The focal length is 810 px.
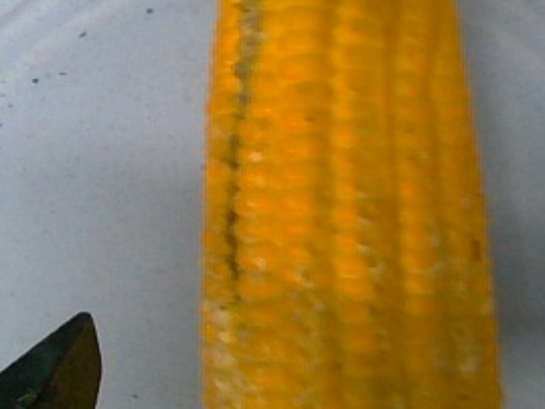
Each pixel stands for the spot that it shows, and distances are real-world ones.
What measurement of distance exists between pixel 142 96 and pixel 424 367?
8.6cm

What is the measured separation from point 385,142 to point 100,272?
7.5 centimetres

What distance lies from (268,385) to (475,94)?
76mm

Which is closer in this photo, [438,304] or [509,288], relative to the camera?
[438,304]

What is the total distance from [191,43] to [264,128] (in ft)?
0.178

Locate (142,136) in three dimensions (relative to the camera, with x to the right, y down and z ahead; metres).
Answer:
(-0.027, -0.014, 0.172)

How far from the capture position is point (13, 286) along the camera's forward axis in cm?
17.3

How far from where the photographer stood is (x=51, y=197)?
0.173 meters

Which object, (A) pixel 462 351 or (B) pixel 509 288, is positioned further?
(B) pixel 509 288

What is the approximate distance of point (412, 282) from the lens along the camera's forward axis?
0.120 m

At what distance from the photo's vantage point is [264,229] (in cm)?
12.3

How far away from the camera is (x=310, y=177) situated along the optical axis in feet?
0.400

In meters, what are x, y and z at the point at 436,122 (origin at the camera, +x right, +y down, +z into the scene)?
(0.026, -0.013, 0.127)

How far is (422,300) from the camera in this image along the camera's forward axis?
120mm

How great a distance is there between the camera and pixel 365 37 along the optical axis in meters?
0.125

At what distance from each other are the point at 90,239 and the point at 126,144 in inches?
0.83

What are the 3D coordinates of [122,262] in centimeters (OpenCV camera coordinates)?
(-3.0, 1.2, 17.1)

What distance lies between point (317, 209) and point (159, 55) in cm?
6.8

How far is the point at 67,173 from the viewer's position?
0.567ft

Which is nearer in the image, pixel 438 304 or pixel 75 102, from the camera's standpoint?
pixel 438 304

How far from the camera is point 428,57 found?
12.8 cm
